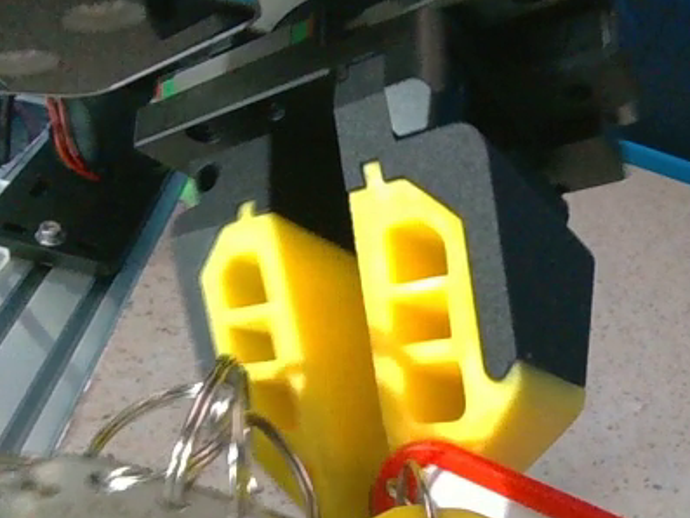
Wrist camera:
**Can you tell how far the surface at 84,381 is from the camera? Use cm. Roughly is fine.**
32

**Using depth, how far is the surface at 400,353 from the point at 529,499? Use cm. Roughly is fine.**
3

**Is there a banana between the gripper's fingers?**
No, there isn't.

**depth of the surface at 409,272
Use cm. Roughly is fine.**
11

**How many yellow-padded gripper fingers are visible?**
There are two yellow-padded gripper fingers.

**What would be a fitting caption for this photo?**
A robot gripper with yellow and black fingers hovers above some metal rings.

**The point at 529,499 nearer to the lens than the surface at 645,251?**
yes

